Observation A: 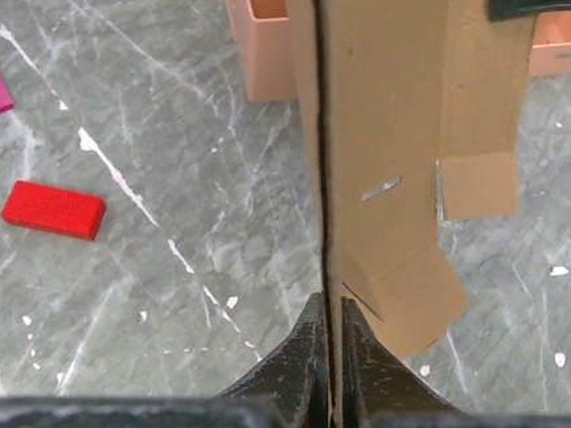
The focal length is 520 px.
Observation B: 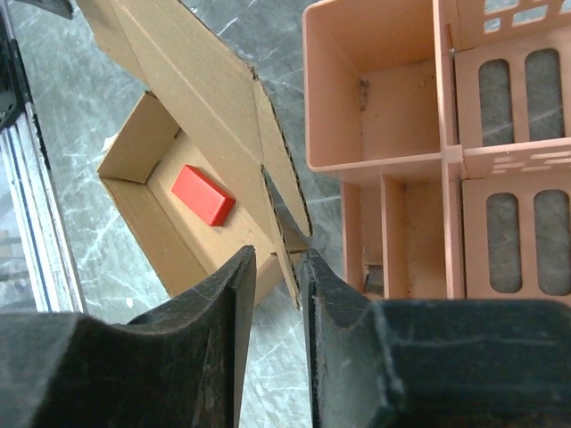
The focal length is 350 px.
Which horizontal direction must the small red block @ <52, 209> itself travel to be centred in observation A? Right.
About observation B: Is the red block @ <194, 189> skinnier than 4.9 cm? Yes.
